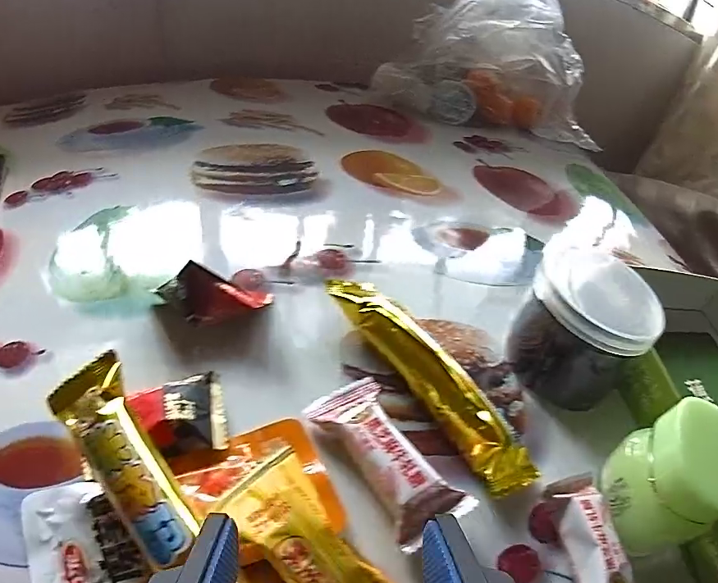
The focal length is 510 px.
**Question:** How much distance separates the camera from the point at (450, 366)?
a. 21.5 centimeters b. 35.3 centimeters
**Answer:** a. 21.5 centimeters

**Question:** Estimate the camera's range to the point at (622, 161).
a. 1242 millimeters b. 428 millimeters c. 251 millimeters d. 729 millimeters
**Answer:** d. 729 millimeters

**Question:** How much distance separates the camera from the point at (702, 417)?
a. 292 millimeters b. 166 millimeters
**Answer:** b. 166 millimeters

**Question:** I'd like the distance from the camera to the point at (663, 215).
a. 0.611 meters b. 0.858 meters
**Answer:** a. 0.611 meters

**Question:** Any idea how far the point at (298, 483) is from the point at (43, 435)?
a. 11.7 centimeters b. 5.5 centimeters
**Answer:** a. 11.7 centimeters

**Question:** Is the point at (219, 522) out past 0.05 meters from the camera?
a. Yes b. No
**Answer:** a. Yes

